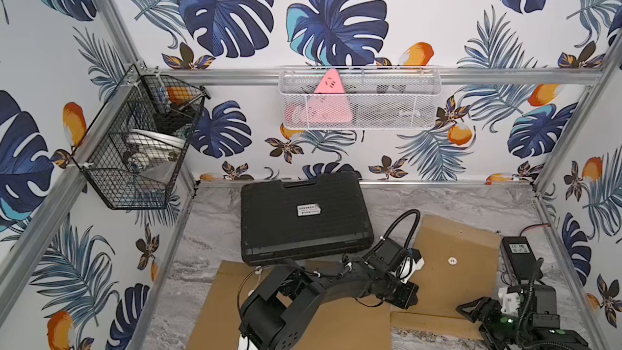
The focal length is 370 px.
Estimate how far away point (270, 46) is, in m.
0.909
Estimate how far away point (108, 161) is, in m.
0.790
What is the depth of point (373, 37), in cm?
88.6
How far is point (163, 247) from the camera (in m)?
1.122
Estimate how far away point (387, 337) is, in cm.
91.0
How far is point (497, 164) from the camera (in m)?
1.242
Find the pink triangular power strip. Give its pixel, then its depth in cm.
(328, 103), 93.0 cm
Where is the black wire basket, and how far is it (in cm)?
(129, 155), 85.5 cm
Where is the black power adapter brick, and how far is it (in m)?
(525, 264), 1.020 m
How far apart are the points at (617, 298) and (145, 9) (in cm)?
132.9
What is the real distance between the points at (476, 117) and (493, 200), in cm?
28.9
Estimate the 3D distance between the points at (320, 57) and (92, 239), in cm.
68.1
